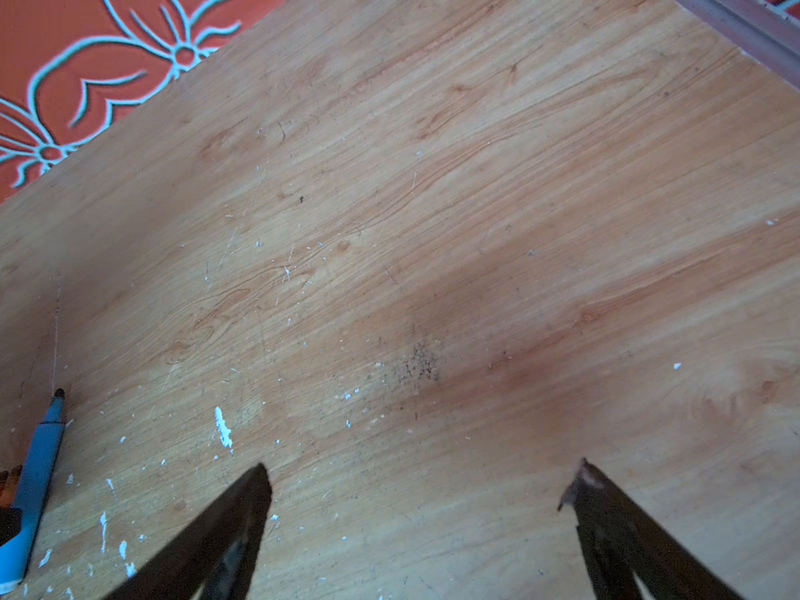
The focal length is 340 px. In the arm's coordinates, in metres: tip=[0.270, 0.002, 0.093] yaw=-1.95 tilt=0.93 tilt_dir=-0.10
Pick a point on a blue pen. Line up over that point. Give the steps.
Blue pen: pixel (54, 426)
Spot straight below the gripper: (474, 467)
Gap right in the image ≈ -0.323 m
Gap up in the image ≈ 0.024 m
Image right, in the arm's axes = (cos(yaw), sin(yaw)) = (cos(-1.95), sin(-1.95)) = (-0.370, -0.929)
Image up, in the arm's axes = (-sin(yaw), cos(yaw)) = (0.929, -0.370)
Move = gap right * image right + gap up * image up = -0.323 * (-0.370, -0.929) + 0.024 * (0.929, -0.370) = (0.142, 0.291) m
Target = tip + move = (0.270, 0.002) + (0.142, 0.291) = (0.412, 0.293) m
Distance to move = sqrt(0.142^2 + 0.291^2) = 0.324 m
Lined up already (within 0.02 m)? 0.324 >= 0.02, so no
